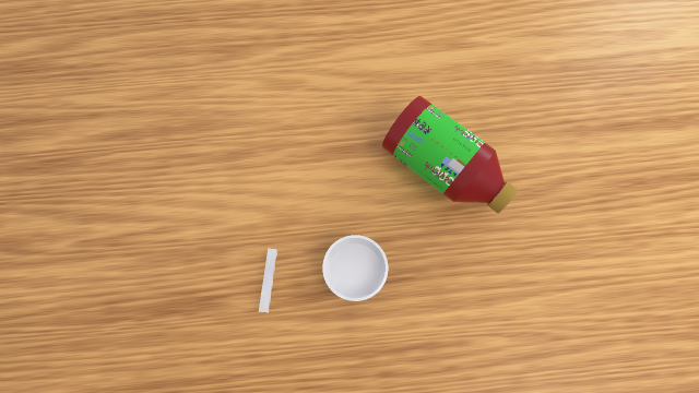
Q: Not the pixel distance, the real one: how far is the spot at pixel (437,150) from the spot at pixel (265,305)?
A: 224 millimeters
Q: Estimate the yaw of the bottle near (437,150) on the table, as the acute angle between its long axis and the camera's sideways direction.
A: 40°
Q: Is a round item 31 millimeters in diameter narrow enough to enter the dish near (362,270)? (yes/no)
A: yes
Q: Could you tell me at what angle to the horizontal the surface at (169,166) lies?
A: 0°
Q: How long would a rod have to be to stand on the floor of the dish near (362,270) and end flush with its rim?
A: 17 millimeters
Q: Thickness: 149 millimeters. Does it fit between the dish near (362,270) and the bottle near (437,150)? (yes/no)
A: no
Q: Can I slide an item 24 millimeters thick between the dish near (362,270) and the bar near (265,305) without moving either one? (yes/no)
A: yes
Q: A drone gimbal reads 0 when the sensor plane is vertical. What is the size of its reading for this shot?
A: 74°
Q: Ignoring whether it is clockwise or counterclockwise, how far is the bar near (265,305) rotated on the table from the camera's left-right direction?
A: 84°
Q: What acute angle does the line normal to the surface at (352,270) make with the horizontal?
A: 90°
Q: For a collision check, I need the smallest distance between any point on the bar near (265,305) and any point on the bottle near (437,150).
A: 151 millimeters
